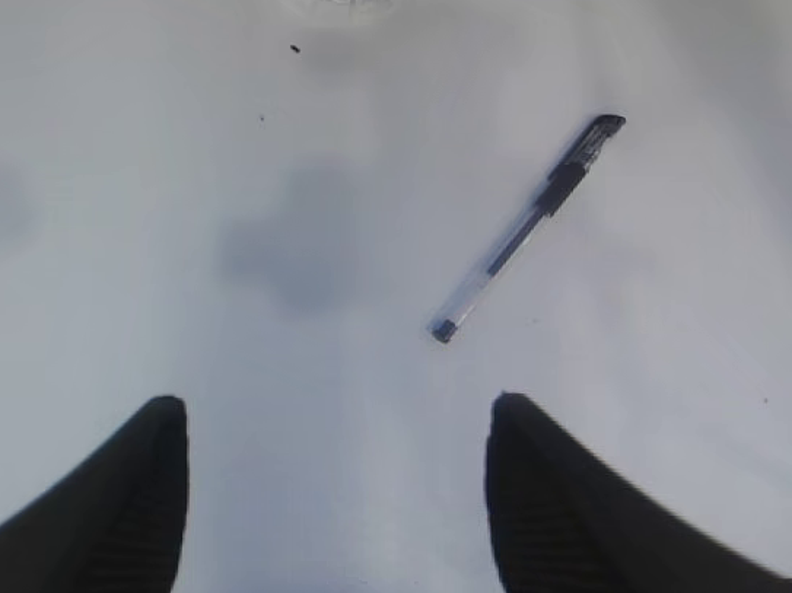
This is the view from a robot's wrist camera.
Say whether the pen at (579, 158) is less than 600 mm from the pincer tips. yes
